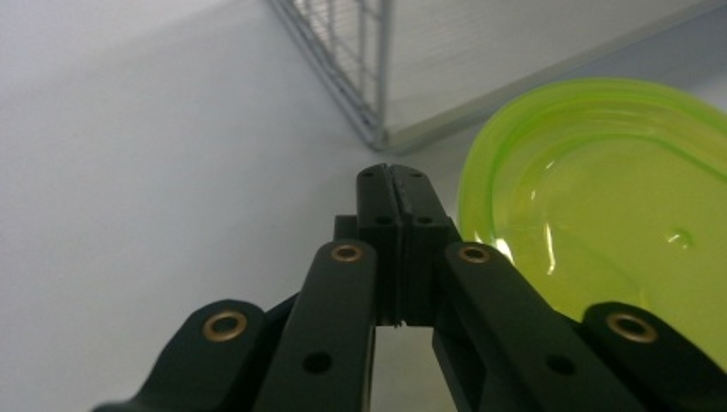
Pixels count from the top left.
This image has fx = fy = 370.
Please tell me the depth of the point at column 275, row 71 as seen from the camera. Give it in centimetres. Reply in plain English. It's roughly 19.8 cm from the lens.
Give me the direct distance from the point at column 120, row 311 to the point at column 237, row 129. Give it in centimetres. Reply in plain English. Approximately 9.2 cm.
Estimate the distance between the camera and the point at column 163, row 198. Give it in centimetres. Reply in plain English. It's 16.1 cm away.
